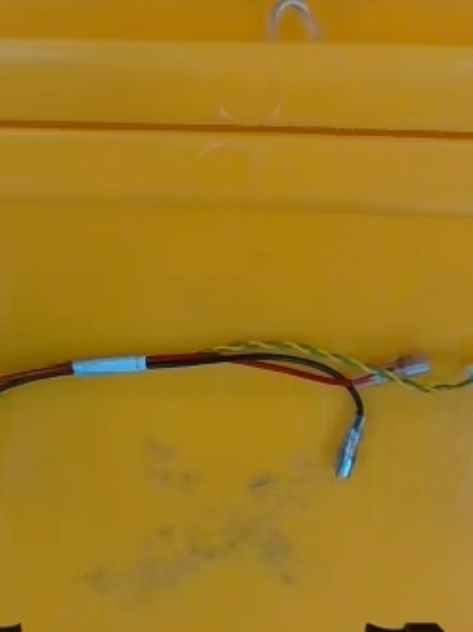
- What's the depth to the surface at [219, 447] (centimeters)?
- Depth: 24.4 centimeters.
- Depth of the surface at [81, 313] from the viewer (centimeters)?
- Estimated at 22.4 centimeters.
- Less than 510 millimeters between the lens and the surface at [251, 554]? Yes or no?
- Yes.
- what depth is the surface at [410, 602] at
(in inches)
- About 10.7 inches.
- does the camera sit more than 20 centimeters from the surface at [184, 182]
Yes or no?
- No.
